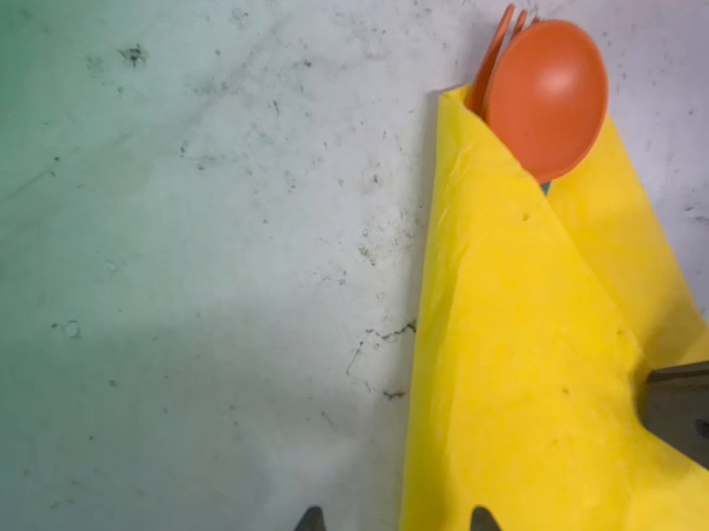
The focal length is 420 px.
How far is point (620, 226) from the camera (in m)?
0.153
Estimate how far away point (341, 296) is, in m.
0.125
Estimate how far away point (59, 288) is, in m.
0.106
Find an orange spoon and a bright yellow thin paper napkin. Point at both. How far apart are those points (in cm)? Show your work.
Orange spoon: at (550, 89), depth: about 13.6 cm
Bright yellow thin paper napkin: at (559, 306), depth: about 13.0 cm
Offset in the image plane: about 6.6 cm
Depth offset = 13.6 - 13.0 = 0.6 cm
Straight-line distance = sqrt(offset in the image plane^2 + depth offset^2) = sqrt(6.6^2 + 0.6^2) = 6.6 cm
